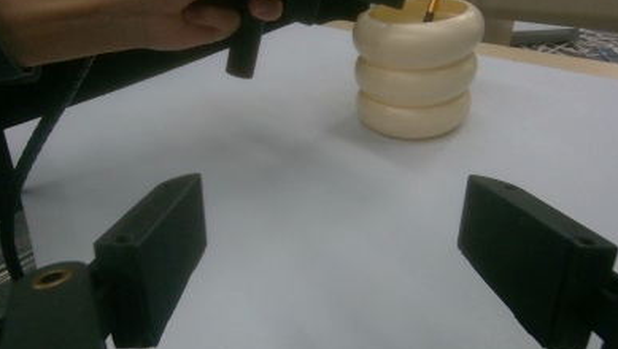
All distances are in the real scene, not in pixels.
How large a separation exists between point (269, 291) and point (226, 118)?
23.1 cm

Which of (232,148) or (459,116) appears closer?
(459,116)

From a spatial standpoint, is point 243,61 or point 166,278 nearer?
point 166,278

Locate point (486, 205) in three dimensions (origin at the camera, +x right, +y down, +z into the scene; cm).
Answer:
(4.8, 0.8, 9.5)

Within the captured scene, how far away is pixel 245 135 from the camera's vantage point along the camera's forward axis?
35.0cm

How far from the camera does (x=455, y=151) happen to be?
0.290m

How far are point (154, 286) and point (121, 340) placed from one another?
1.2cm

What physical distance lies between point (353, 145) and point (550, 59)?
1.077 feet

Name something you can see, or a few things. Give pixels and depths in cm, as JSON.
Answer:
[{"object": "cup", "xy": [415, 73], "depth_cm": 26.7}]

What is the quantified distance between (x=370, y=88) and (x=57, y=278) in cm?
27.1

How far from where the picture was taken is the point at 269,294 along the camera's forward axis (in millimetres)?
207

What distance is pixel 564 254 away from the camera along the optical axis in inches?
2.82

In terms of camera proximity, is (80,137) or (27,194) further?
(80,137)

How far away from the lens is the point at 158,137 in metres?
0.369

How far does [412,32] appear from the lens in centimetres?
24.9

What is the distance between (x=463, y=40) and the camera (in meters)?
0.255

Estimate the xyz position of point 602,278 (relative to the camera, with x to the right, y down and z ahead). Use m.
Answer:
(0.059, 0.021, 0.071)

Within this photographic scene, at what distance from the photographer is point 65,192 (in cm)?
31.1
